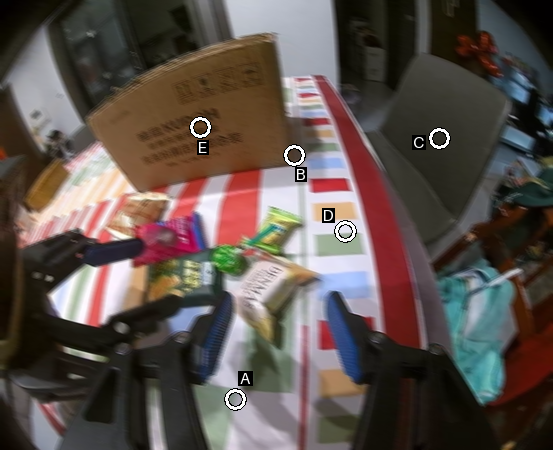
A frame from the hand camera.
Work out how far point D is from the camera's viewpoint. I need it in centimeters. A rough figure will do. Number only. 18
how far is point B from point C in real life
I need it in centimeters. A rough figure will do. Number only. 46
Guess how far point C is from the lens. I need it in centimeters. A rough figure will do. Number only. 40
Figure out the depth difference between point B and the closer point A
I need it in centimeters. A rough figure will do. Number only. 13
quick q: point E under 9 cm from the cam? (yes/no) No
